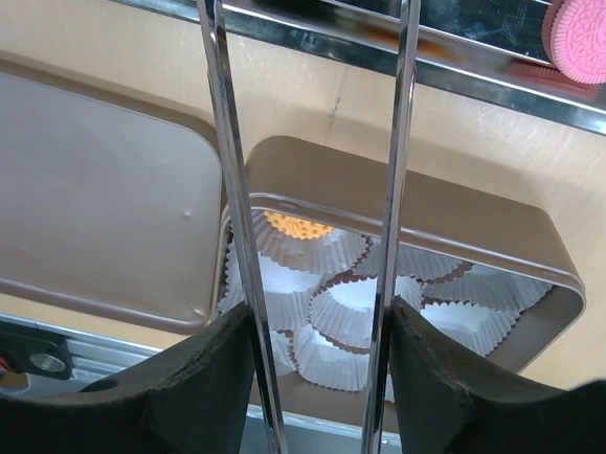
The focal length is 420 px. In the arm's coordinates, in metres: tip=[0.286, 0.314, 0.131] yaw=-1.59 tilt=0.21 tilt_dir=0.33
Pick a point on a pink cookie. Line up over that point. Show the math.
Pink cookie: at (601, 38)
Spot straight below the gripper: (332, 233)
Offset right in the image: about 0.108 m
Offset up in the image: about 0.070 m
Image right, in the arm's axes = (cos(yaw), sin(yaw)) = (cos(-1.59), sin(-1.59)) = (-0.019, -1.000)
Image up, in the arm's axes = (-sin(yaw), cos(yaw)) = (1.000, -0.019)
Move = offset right * image right + offset up * image up = 0.108 * (-0.019, -1.000) + 0.070 * (1.000, -0.019) = (0.068, -0.109) m
Goal = tip + move = (0.286, 0.314) + (0.068, -0.109) = (0.354, 0.205) m
Length of the move = sqrt(0.068^2 + (-0.109)^2) = 0.128 m
Lined up to begin with (within 0.02 m)? 0.128 >= 0.02, so no
